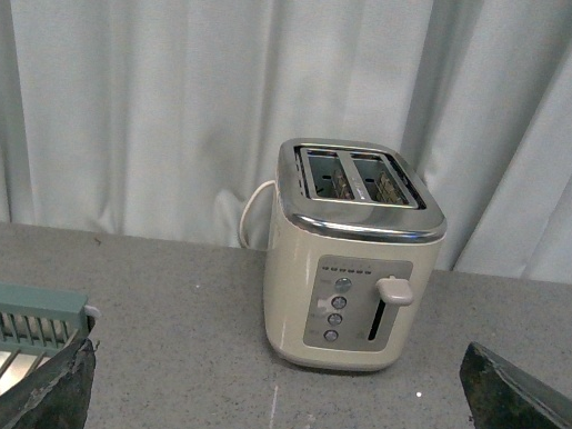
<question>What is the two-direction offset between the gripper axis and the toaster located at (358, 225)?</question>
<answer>right: 97 mm, down: 86 mm</answer>
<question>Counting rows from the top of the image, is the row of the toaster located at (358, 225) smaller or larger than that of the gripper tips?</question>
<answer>smaller</answer>
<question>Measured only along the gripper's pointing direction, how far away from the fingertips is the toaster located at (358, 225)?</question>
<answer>268 mm</answer>
